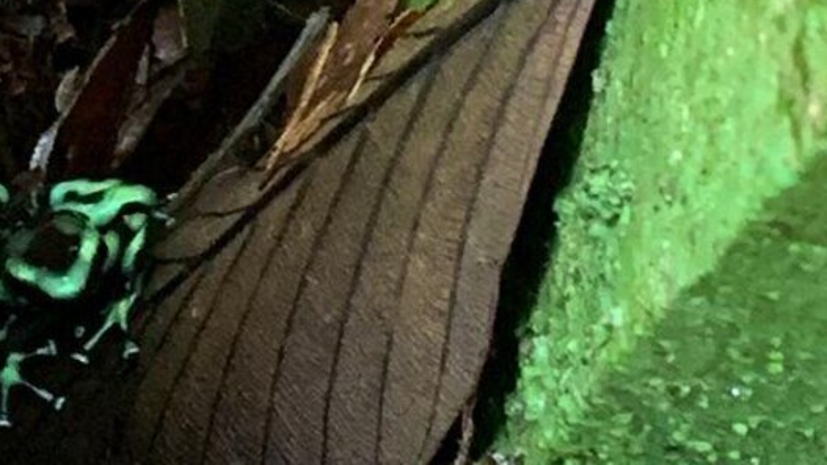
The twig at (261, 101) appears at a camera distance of 43.9 centimeters.
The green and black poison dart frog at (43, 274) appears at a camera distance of 44.5 centimeters.
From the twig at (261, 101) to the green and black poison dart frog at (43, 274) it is 4.6 centimeters.
